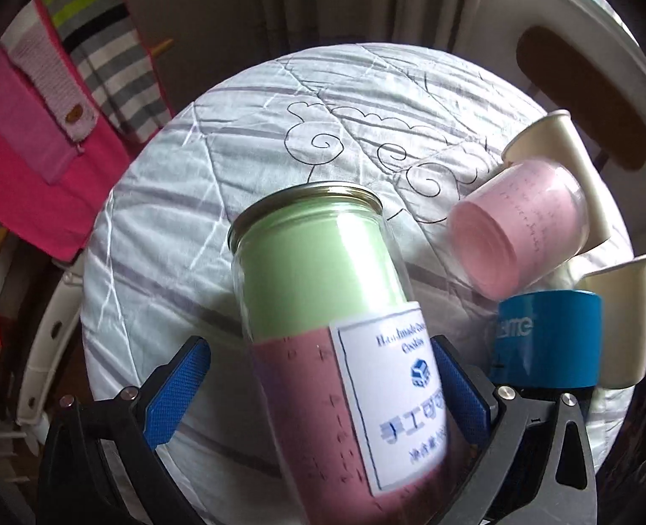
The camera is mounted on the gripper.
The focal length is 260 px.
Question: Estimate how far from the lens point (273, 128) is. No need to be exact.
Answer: It's roughly 0.17 meters from the lens.

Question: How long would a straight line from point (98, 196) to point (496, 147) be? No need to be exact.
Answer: They're about 0.97 meters apart.

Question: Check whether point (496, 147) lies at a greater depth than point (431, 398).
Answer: yes

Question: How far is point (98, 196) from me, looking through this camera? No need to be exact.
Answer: That's 0.58 meters.

